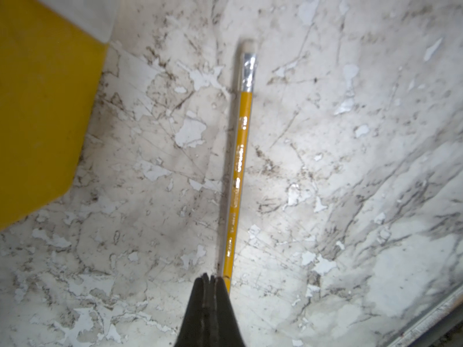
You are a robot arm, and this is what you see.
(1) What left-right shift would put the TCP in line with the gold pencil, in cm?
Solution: Right: 2.0 centimeters
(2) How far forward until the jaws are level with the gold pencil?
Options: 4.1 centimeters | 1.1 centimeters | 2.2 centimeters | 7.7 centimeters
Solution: 4.1 centimeters
